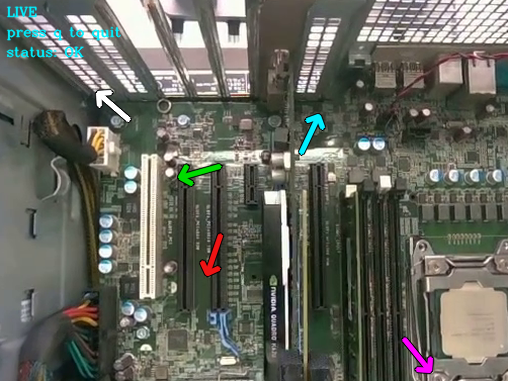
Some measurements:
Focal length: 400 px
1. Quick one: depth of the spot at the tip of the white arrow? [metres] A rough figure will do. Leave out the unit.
0.25
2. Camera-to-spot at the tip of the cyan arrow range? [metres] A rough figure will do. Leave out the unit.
0.26
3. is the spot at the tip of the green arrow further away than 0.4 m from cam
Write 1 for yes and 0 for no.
0
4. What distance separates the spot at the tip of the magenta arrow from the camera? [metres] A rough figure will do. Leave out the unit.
0.23
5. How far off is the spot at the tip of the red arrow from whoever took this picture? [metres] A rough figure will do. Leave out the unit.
0.25
